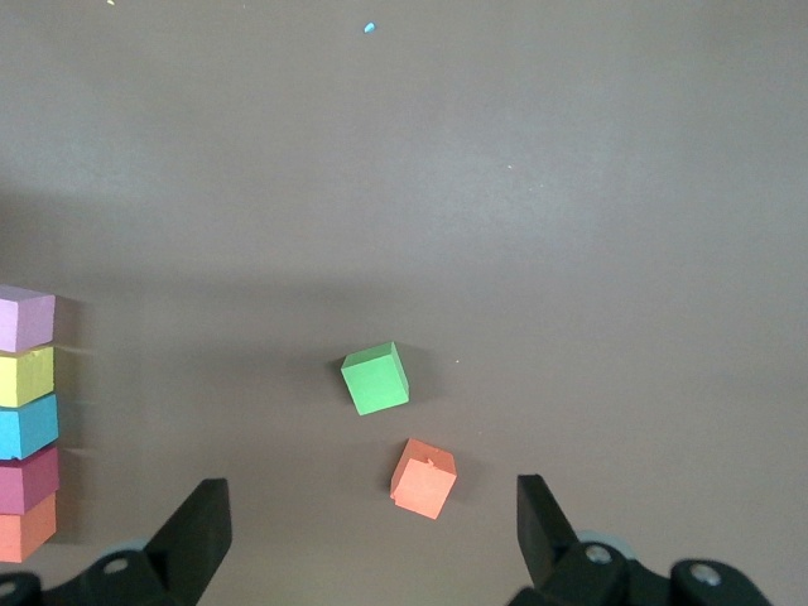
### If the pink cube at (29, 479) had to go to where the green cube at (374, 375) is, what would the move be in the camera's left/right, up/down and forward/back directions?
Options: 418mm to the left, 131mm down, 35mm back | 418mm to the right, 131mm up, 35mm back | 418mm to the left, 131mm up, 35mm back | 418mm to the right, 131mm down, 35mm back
418mm to the right, 131mm up, 35mm back

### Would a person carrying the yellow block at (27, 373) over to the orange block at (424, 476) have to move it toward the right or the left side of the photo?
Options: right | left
right

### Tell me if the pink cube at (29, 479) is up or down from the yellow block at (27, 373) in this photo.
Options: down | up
down

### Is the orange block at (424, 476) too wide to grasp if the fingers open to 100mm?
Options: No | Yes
No

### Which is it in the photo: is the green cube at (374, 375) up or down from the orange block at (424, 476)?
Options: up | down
up

